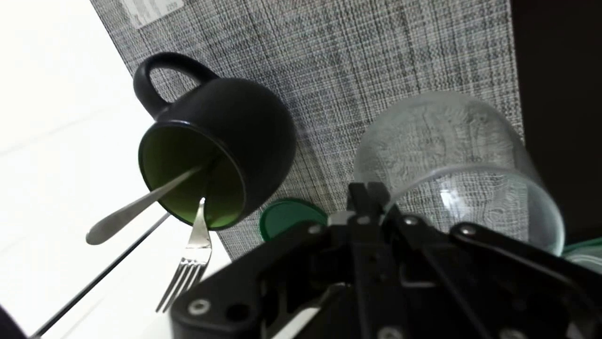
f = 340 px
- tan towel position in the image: no tan towel in view
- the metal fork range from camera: 246 millimeters
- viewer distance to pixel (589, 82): 233 millimeters
